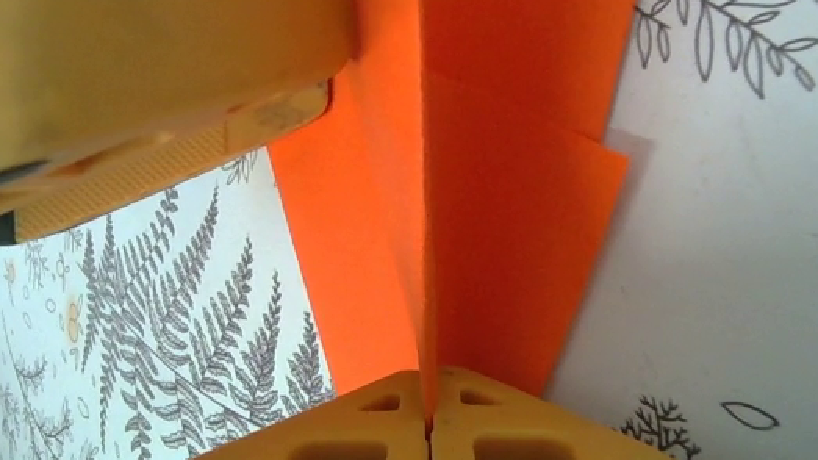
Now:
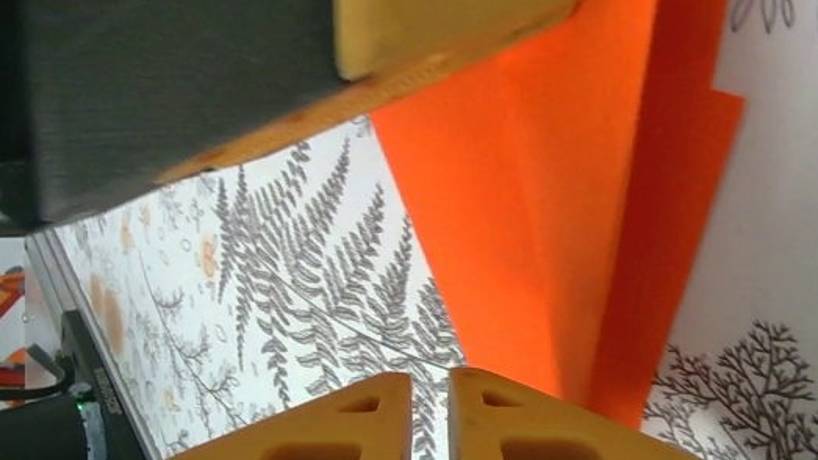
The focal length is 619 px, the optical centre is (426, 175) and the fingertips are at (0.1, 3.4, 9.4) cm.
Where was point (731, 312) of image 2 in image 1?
[616, 386]
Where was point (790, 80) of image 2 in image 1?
[669, 121]
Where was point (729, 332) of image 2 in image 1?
[615, 410]
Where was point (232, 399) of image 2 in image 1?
out of view
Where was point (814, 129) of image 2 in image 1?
[694, 176]
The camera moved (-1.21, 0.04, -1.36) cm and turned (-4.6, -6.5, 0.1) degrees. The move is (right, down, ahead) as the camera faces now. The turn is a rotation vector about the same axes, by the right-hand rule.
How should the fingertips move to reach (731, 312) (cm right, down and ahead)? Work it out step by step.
In image 1: (616, 386)
Lens distortion: small
Without the rotation = (616, 386) rotated by (4.6, 6.5, -0.1) degrees = (691, 339)
Disparity in x = 691 - 731 = -40 px
Pixels from centre = 691 - 426 = 265 px
Depth = (focal length * move right - pixels from centre * move ahead) / disparity = (619 * (-1.21) - 265 * (-1.36)) / (-40) = (-748.99 - (-360.4)) / (-40) = -388.59 / (-40) = 9.7 cm
Right of the camera = (x - centre x) * depth / focal length = (731 - 426) * 9.7 / 619 = 4.8 cm
Down from the camera = (y - centre y) * depth / focal length = (312 - 175) * 9.7 / 619 = 2.1 cm
From the fingertips = (right, down, depth) - fingertips = (4.8, 2.1, 9.7) - (0.1, 3.4, 9.4) = (4.7, -1.3, 0.3) cm
Is that point where the fingertips would close? maybe
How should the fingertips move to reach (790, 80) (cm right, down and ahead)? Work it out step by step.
In image 1: (669, 121)
Lens distortion: small, but there's too little parallax to triangulate reliably
Estimated depth ≈ 8.4 cm
Right of the camera = (x - centre x) * depth / focal length = (790 - 426) * 8.4 / 619 = 4.9 cm
Down from the camera = (y - centre y) * depth / focal length = (80 - 175) * 8.4 / 619 = -1.3 cm
From the fingertips = (right, down, depth) - fingertips = (4.9, -1.3, 8.4) - (0.1, 3.4, 9.4) = (4.8, -4.7, -1.0) cm
Is that point where the fingertips would close? no
